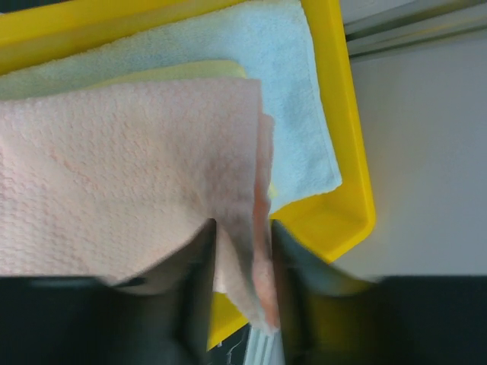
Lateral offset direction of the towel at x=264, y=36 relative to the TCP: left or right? right
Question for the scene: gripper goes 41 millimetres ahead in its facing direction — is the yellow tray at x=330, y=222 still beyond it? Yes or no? yes
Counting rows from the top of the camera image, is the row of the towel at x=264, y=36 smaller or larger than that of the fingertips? smaller
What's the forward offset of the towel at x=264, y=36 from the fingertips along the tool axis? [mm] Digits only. 151
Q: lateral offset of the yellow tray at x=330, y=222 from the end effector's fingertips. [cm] right by 8.9
